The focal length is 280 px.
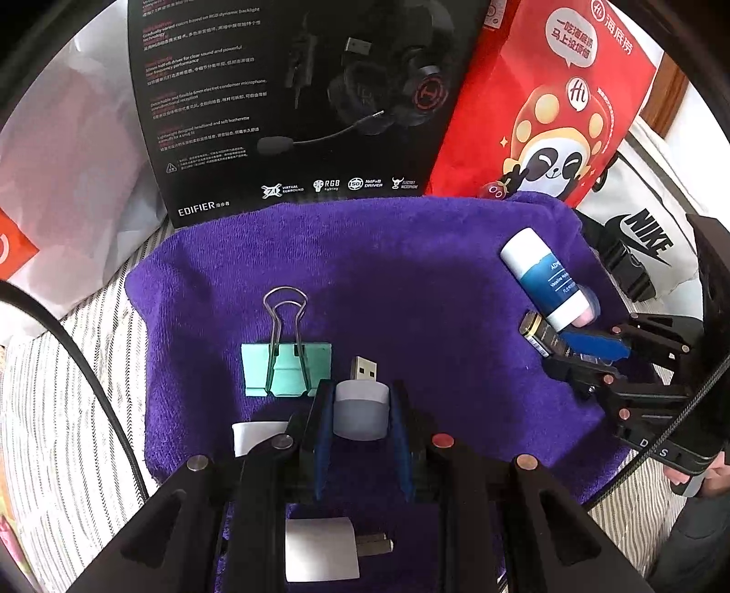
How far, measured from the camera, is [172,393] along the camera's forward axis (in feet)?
0.301

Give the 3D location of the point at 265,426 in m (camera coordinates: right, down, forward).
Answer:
(-0.036, 0.042, 0.096)

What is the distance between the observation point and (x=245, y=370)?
118 mm

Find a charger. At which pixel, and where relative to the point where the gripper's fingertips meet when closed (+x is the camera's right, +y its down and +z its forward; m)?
(322, 550), offset (-0.014, 0.052, -0.055)

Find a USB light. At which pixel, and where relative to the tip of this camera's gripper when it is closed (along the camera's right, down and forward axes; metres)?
(361, 408), offset (0.001, 0.001, -0.025)

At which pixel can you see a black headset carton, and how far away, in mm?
[292,101], 124 mm

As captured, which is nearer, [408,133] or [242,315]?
[242,315]

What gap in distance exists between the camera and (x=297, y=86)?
11.7 cm

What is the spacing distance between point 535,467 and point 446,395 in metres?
0.082

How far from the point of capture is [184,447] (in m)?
0.083

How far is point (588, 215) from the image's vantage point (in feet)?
0.853

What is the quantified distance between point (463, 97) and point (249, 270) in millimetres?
185

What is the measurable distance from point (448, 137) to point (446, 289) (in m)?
0.119

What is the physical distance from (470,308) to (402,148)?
0.411ft

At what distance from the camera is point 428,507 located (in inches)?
4.36

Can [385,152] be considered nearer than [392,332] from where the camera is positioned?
No

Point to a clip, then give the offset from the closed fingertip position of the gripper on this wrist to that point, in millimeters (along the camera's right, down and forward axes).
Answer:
(286, 367), offset (-33, -12, -10)

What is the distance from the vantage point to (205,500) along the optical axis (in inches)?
2.05

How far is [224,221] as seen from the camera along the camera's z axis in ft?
0.444

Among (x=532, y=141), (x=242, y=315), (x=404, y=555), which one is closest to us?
(x=404, y=555)

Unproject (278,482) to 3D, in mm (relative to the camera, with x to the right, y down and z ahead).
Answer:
(-22, 44, 62)
